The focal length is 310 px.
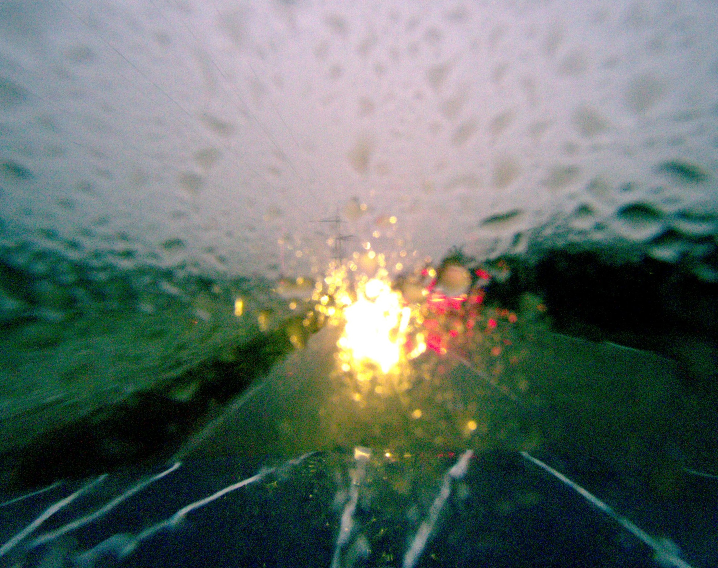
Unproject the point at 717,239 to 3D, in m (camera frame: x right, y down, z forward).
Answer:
(13.31, -1.64, 11.33)

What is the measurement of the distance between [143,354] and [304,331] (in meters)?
18.3

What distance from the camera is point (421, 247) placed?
287cm

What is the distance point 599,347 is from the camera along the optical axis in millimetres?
8081

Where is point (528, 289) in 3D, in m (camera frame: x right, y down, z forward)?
(11.77, 0.40, 21.26)

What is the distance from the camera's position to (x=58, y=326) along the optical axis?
4310 cm

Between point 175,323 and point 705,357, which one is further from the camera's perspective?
point 175,323

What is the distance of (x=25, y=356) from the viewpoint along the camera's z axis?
24308 mm

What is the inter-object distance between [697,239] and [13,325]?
2767 inches

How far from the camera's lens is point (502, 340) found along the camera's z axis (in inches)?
371

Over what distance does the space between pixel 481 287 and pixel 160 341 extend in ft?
102

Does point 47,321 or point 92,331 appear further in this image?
point 47,321

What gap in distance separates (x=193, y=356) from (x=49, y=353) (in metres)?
13.6

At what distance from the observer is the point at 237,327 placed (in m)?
40.1

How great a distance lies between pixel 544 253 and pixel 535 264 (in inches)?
75.9

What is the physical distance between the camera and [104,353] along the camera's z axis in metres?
24.7

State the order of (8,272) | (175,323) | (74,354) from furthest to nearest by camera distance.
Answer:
(8,272) → (175,323) → (74,354)

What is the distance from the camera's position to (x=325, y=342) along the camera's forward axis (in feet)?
33.0

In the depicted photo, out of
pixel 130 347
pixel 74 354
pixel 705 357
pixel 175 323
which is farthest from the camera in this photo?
pixel 175 323

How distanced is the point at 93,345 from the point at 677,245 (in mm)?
41676

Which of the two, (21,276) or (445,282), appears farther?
(21,276)

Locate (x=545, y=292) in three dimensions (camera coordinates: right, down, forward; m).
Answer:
(11.76, 0.54, 19.32)

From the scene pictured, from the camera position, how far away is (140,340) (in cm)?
3112
